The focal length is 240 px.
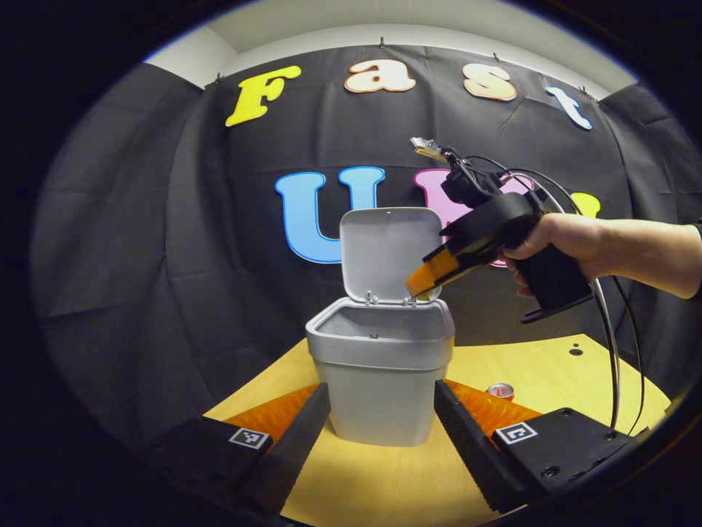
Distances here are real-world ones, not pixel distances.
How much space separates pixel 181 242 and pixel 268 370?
1.835ft

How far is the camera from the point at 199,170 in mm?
650

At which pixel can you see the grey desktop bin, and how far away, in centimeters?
(381, 380), 27.7 centimeters

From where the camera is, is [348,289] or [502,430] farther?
[348,289]

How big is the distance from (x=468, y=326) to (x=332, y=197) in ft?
2.094

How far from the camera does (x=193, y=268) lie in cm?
69.5

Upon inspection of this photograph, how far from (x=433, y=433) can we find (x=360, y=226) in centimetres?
50.1

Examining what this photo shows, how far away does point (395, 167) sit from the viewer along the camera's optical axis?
0.595m

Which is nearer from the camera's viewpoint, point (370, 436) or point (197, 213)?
point (370, 436)

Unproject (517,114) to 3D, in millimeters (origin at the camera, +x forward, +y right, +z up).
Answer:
(434, 485, 536)

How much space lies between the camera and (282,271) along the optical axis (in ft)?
2.523

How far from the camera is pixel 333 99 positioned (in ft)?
1.861

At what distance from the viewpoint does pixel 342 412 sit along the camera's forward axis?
0.320 m

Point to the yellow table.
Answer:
[554, 372]

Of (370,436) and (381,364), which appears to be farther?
(370,436)

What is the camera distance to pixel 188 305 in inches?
27.20

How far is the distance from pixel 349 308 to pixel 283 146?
23.51 inches

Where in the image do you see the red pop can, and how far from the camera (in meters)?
(500, 391), 0.305 meters

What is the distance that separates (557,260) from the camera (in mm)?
149

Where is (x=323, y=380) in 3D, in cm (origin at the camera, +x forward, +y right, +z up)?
(30.8, -4.6, -19.6)
